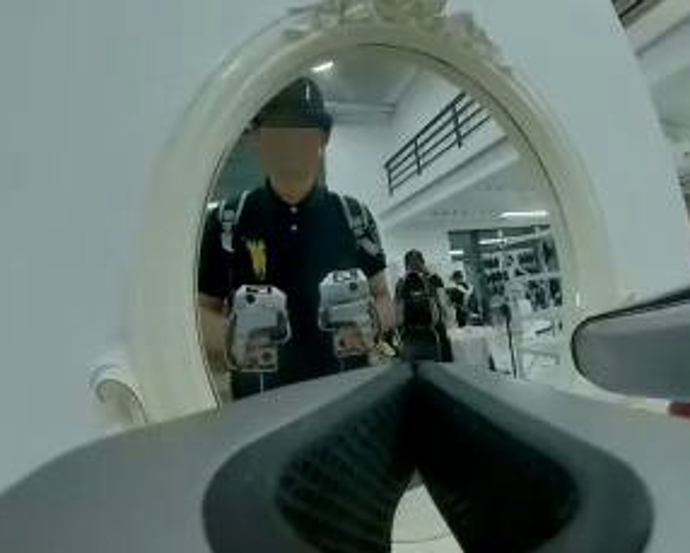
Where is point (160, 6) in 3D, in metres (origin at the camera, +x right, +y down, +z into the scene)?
(-0.224, -0.287, 0.324)

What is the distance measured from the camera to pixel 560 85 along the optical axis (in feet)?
1.599

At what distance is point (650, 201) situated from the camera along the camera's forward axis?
53.3 cm

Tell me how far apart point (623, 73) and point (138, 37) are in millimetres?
909

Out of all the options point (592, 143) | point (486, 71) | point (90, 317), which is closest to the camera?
point (90, 317)

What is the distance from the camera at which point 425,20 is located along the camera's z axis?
14.38 inches

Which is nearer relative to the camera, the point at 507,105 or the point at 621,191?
the point at 507,105

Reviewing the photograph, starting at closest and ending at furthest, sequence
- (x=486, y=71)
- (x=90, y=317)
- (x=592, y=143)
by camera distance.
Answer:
(x=90, y=317) → (x=486, y=71) → (x=592, y=143)

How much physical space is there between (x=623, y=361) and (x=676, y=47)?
2.609 meters

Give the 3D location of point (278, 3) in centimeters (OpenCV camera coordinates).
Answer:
(-9.0, -31.1, 35.0)

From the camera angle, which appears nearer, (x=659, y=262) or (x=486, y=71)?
(x=486, y=71)

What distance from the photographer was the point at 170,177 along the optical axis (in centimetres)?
29.7

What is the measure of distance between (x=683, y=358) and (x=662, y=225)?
2.297ft

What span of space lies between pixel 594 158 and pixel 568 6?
39.7 cm

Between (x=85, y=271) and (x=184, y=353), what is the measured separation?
11.3cm

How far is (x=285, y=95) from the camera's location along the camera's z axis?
355 mm

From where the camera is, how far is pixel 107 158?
304 mm

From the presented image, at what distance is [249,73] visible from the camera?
31.7 cm

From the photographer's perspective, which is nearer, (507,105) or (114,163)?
(114,163)

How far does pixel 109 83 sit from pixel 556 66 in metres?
0.662

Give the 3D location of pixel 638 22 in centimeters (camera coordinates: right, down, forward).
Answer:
(180.7, -149.7, 143.0)

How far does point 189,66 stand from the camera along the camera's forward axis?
12.73 inches

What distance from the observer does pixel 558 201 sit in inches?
17.45
